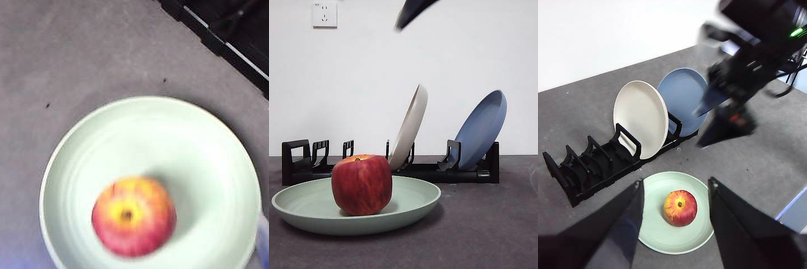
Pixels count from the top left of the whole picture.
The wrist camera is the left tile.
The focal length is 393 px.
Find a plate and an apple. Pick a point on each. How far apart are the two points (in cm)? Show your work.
Plate: at (210, 168), depth ≈ 37.0 cm
Apple: at (134, 217), depth ≈ 31.1 cm
Offset in the image plane ≈ 8.1 cm
Depth offset = 37.0 - 31.1 = 5.9 cm
Total distance = sqrt(offset in the image plane^2 + depth offset^2) = sqrt(8.1^2 + 5.9^2) = 10.0 cm
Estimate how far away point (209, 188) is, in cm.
36.9
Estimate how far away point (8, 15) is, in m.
0.418
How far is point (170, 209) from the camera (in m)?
0.323
